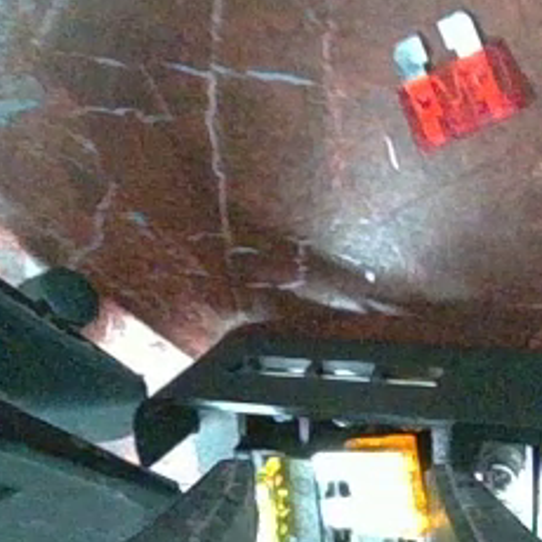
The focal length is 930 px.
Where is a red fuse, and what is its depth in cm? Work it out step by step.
Position in the image: (453, 97)
Edge pixels: (400, 100), (507, 54)
Span in pixels = √((507 - 400)² + (100 - 54)²) = 116 px
True span ≈ 1.9 cm
Depth = focal length × true span / span in pixels = 930 × 1.9 / 116 = 15.2 cm
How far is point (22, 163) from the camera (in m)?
0.19
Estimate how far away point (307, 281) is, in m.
0.18
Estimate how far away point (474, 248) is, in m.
0.17
